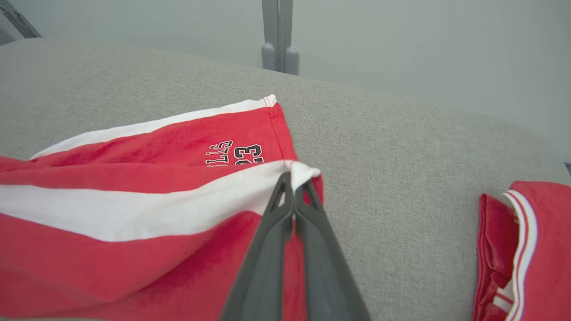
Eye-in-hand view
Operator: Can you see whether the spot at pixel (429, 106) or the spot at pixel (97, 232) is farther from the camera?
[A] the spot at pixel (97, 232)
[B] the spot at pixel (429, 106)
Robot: [B]
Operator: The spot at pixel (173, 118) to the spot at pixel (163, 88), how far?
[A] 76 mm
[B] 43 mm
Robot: [A]
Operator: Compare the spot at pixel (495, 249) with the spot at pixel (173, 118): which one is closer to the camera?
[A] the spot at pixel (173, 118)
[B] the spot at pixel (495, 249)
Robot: [B]
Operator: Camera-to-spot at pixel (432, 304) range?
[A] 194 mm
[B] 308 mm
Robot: [A]
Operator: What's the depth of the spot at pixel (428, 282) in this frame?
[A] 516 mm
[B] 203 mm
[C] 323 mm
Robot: [B]
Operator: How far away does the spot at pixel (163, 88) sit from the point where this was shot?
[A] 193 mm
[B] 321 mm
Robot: [B]
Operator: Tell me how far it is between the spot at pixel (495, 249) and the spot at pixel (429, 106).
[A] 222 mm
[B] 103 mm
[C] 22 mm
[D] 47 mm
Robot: [A]
